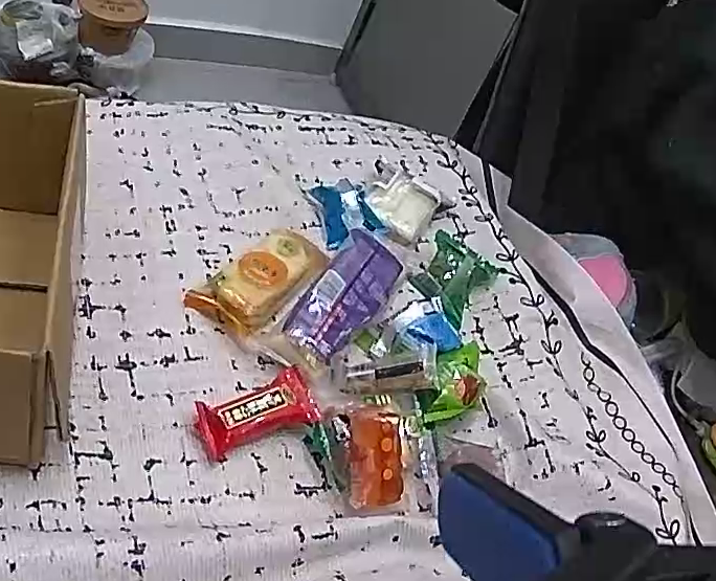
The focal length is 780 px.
### depth check: the patterned bed near (x=90, y=560) vs the surface at (x=42, y=241), which is farther
the surface at (x=42, y=241)

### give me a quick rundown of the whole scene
A pile of small wrapped items in various colours sits on a pale cloth with a dark pattern. An open box is at the left edge, and a blue and black gripper part pokes in at the bottom right. Behind are a grey floor, some bags and a tub at the top left, and dark material at the upper right.

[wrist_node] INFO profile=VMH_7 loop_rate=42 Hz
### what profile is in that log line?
The profile is VMH_7.

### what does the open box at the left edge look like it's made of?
It looks like brown cardboard.

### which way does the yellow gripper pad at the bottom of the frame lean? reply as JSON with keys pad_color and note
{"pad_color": "blue", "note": "the pad isn't yellow, it's blue; it slopes down to the right"}

